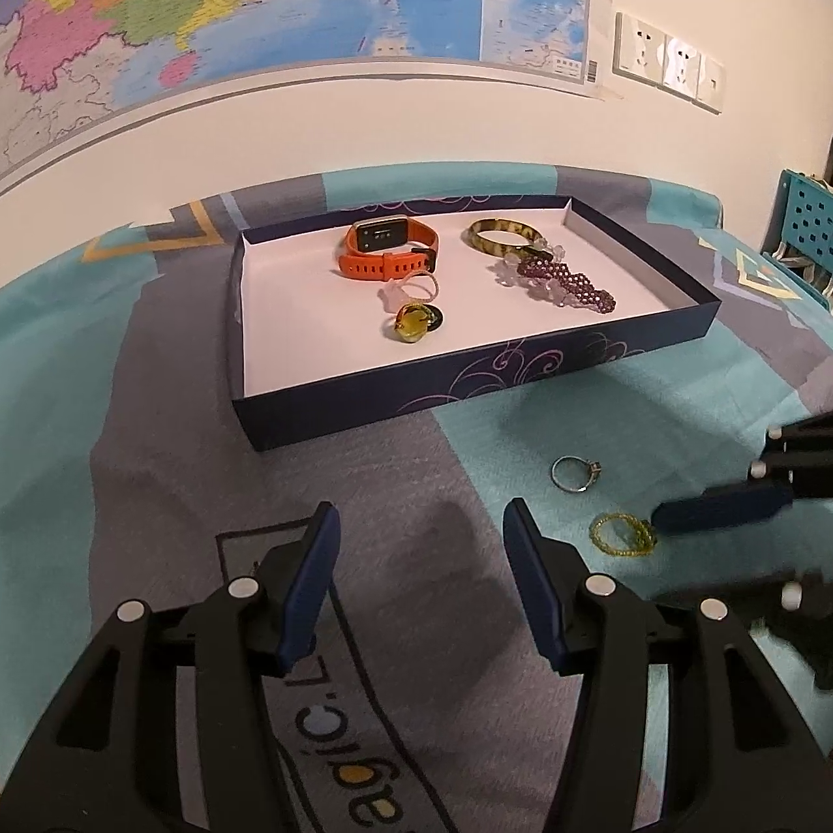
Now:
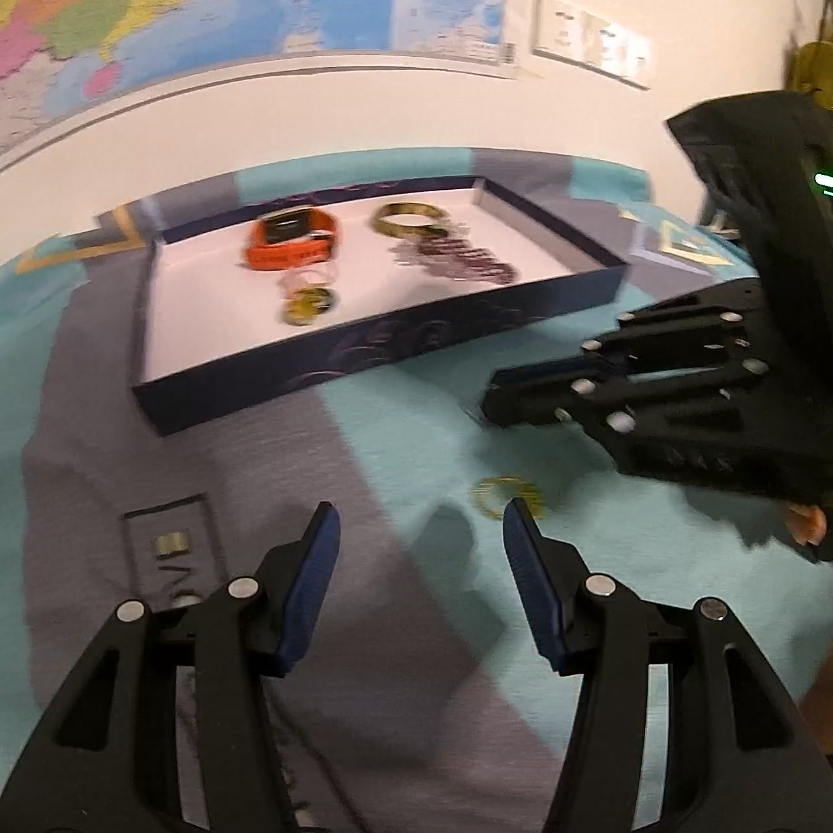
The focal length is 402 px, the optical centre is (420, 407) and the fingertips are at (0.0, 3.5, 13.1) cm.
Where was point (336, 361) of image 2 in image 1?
[453, 386]
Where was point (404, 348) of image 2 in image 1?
[520, 375]
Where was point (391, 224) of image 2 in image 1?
[490, 242]
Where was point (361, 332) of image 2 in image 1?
[484, 359]
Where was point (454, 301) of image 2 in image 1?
[569, 332]
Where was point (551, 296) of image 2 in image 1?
[651, 330]
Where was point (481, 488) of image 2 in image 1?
[597, 522]
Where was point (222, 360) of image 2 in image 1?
[334, 379]
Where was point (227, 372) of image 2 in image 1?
[338, 391]
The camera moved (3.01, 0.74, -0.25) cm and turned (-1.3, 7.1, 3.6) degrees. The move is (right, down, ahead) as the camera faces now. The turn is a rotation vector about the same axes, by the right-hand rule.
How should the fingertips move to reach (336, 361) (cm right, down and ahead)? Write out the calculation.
Match in image 1: (453, 386)
Lens distortion: small
Corrected for the turn = (453, 386) rotated by (1.3, -7.1, -3.6) degrees = (401, 376)
Shift in x = 401 - 336 = 65 px
Pixels from centre = 401 - 420 = -19 px
Depth = (focal length * move right - pixels from centre * move ahead) / shift = (402 * 3.01 - (-19) * (-0.25)) / 65 = (1210.02 - 4.75) / 65 = 1205.27 / 65 = 18.5 cm
Right of the camera = (x - centre x) * depth / focal length = (336 - 420) * 18.5 / 402 = -3.9 cm
Down from the camera = (y - centre y) * depth / focal length = (361 - 407) * 18.5 / 402 = -2.1 cm
Offset = (right, down, depth) - fingertips = (-3.9, -2.1, 18.5) - (0.0, 3.5, 13.1) = (-3.9, -5.6, 5.4) cm
If I closed now, would that point be between the fingertips? no
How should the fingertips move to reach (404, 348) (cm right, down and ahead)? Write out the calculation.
Match in image 1: (520, 375)
Lens distortion: small
Corrected for the turn = (520, 375) rotated by (1.3, -7.1, -3.6) degrees = (466, 362)
Shift in x = 466 - 404 = 62 px
Pixels from centre = 466 - 420 = 46 px
Depth = (focal length * move right - pixels from centre * move ahead) / shift = (402 * 3.01 - 46 * (-0.25)) / 62 = (1210.02 - (-11.5)) / 62 = 1221.52 / 62 = 19.7 cm
Right of the camera = (x - centre x) * depth / focal length = (404 - 420) * 19.7 / 402 = -0.8 cm
Down from the camera = (y - centre y) * depth / focal length = (348 - 407) * 19.7 / 402 = -2.9 cm
Offset = (right, down, depth) - fingertips = (-0.8, -2.9, 19.7) - (0.0, 3.5, 13.1) = (-0.8, -6.4, 6.6) cm
If I closed now, would that point be between the fingertips? no
